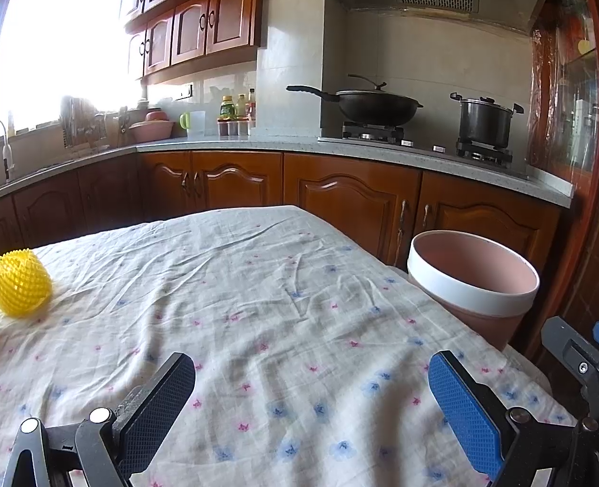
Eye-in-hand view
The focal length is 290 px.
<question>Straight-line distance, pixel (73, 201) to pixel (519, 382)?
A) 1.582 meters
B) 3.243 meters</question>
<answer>A</answer>
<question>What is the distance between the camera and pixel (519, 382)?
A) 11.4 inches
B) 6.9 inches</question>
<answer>B</answer>
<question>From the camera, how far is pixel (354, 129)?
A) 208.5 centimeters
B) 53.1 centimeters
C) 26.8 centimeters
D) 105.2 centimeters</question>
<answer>D</answer>
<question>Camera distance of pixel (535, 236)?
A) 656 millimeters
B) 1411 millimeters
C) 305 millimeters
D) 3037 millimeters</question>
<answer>A</answer>
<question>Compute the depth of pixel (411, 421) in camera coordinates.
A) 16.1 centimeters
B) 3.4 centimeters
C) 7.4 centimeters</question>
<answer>A</answer>
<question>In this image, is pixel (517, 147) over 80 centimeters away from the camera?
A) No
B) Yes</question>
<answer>B</answer>
